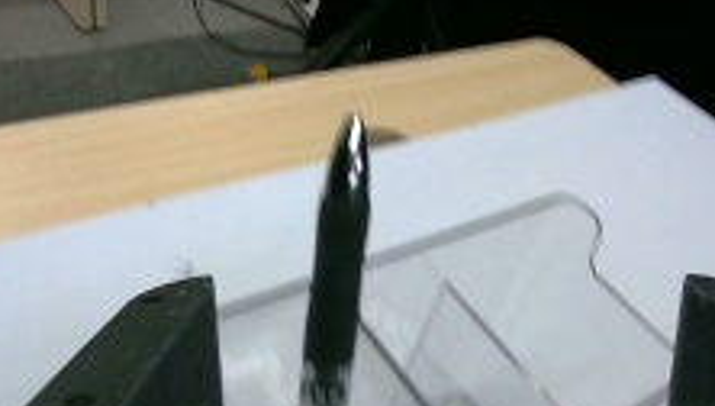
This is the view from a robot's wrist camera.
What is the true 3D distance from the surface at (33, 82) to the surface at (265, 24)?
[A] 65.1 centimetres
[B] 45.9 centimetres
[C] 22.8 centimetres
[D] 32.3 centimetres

[A] 65.1 centimetres

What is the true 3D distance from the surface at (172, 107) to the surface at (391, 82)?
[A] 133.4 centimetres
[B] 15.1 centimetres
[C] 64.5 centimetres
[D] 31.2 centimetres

[B] 15.1 centimetres

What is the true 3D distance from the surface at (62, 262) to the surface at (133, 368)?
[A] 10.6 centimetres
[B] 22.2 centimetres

[B] 22.2 centimetres

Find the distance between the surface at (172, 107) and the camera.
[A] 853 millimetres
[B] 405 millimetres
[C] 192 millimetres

[B] 405 millimetres

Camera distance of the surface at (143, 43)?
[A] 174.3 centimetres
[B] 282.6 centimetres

[A] 174.3 centimetres

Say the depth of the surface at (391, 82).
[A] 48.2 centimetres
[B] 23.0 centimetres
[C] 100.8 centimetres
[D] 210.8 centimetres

[A] 48.2 centimetres

